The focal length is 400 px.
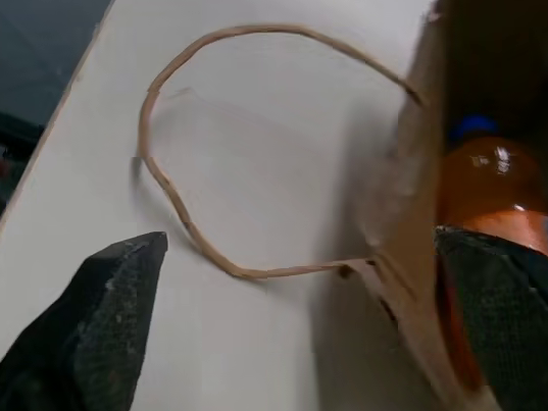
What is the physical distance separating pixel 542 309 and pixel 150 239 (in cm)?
7.8

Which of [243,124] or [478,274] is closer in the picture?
[478,274]

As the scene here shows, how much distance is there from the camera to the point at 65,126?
0.154 metres

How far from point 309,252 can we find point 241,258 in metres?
0.035

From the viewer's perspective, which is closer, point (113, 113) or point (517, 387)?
point (517, 387)

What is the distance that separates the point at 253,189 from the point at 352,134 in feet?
0.287

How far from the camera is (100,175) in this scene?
0.497ft

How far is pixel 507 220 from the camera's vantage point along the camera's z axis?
20.1cm

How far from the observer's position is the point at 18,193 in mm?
134

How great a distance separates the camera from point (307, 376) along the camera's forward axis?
0.503 feet

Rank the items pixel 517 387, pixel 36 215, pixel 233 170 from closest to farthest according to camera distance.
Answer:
1. pixel 517 387
2. pixel 36 215
3. pixel 233 170

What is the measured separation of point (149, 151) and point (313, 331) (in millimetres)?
101

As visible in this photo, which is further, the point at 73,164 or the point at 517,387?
the point at 73,164

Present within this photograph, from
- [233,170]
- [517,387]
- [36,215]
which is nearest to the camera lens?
[517,387]

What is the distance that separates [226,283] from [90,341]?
95 millimetres

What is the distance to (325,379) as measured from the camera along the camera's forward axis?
0.156 m

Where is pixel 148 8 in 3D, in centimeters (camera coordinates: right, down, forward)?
(-6.7, -10.5, 21.0)

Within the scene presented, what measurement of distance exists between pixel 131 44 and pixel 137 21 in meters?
0.018

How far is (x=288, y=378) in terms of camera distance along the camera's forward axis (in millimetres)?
149

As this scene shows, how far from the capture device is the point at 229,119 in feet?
0.652

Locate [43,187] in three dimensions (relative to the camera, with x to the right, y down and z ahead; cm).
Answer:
(-8.2, -0.7, 13.9)

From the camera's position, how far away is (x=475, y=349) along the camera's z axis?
8.7cm

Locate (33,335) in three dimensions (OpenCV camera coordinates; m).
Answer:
(-0.037, 0.020, 0.060)
